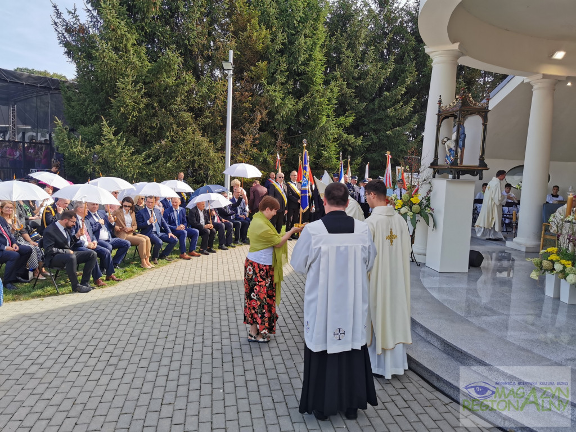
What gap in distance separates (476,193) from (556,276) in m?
11.3

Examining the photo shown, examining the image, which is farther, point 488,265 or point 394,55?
point 394,55

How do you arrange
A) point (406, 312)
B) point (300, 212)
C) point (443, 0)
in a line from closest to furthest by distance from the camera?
point (406, 312) → point (443, 0) → point (300, 212)

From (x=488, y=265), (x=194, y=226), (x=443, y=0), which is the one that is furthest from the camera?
(x=194, y=226)

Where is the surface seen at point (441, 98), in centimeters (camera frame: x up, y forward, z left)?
(234, 856, -306)

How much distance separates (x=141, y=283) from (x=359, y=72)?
22.7m

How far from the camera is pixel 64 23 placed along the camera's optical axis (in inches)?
736

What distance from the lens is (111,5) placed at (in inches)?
684

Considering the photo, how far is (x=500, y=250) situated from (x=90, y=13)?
18.8m

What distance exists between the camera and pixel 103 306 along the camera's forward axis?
685 centimetres

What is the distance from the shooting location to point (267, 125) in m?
22.8

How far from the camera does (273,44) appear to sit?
2178 cm

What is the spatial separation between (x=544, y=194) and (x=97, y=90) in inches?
685

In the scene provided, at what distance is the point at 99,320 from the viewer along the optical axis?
20.5ft

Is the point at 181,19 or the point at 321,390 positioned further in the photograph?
the point at 181,19

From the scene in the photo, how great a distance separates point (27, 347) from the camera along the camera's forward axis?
17.5ft

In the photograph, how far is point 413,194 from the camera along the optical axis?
27.9 feet

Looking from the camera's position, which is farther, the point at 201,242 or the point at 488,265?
the point at 201,242

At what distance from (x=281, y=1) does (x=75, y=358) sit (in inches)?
878

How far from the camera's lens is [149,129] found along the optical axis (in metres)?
18.8

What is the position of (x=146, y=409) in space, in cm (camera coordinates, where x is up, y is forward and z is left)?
(-179, 397, 131)

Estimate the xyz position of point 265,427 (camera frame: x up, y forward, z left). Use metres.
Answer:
(-1.83, 3.71, 0.20)

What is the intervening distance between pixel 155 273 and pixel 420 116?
24357 mm
